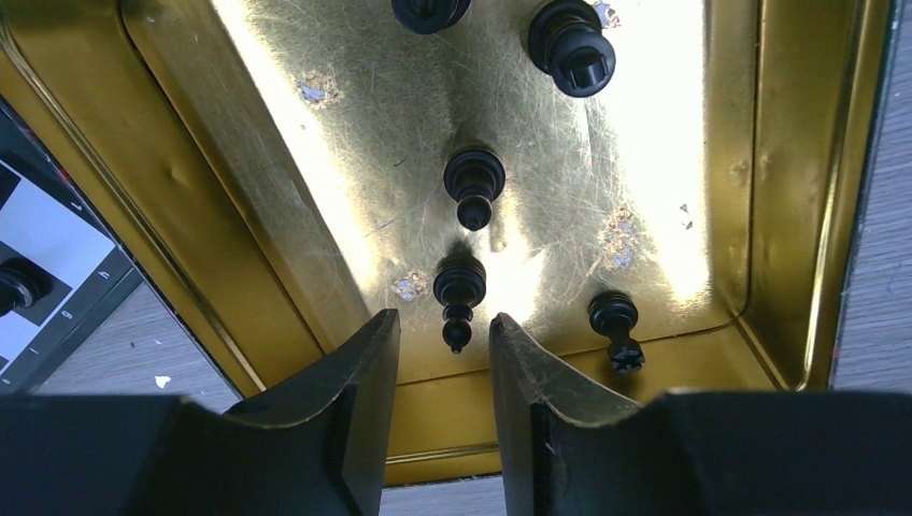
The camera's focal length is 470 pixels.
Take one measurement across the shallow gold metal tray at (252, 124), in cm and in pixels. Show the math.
True size ~ 17.1 cm
Edges: (124, 241), (849, 241)
Apparent size = 849 - 124 = 725 px
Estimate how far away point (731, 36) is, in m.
0.124
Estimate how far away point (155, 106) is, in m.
0.137
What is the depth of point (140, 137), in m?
0.128
